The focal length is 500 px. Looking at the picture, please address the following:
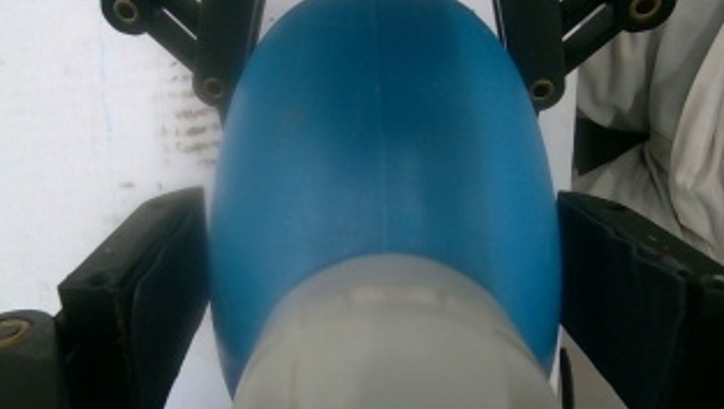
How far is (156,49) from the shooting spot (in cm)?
31.5

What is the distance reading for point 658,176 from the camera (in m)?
0.460

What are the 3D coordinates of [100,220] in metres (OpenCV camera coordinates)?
(-0.180, 0.011, 0.333)

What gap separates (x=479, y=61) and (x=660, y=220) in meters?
0.445

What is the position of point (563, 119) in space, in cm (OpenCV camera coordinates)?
(12.2, -5.2, 31.4)

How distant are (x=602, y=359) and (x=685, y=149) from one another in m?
0.380

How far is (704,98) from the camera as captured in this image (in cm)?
39.9

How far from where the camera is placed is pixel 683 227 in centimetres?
43.8

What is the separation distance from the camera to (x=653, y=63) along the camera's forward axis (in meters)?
0.436

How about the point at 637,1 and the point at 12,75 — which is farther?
the point at 12,75

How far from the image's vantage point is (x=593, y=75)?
46.1 cm

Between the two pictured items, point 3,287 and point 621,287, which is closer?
point 621,287

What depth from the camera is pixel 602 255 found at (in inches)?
3.85

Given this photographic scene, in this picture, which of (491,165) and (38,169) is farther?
(38,169)

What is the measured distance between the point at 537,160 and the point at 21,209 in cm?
36.8

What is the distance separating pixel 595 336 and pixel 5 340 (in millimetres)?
104

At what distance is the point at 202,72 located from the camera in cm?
8.8
